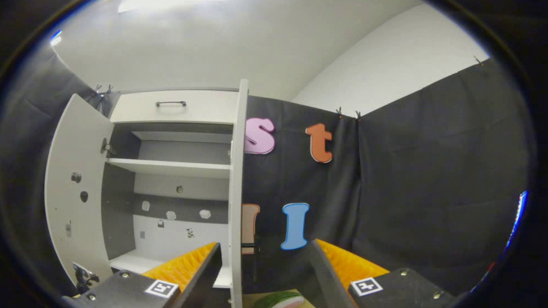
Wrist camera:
Compared with pixel <146, 100>, pixel <360, 243> is farther from the lens by 38.2 centimeters.
Compared with pixel <193, 139>, pixel <271, 139> is farther from the lens by 24.1 centimeters.
Compared with pixel <296, 215>, pixel <274, 89> is farther from the lens by 164.5 centimeters.
The distance from pixel <296, 215> to pixel <271, 139> is 50.2 centimeters.
Along the camera's viewing axis, pixel <223, 238> is 73.1 centimeters out.
Pixel <146, 100> and pixel <193, 139> sit about 30.0 centimeters from each other.
In the real scene, pixel <360, 243> and pixel <274, 89> are separated by 248.4 centimeters, point to point.
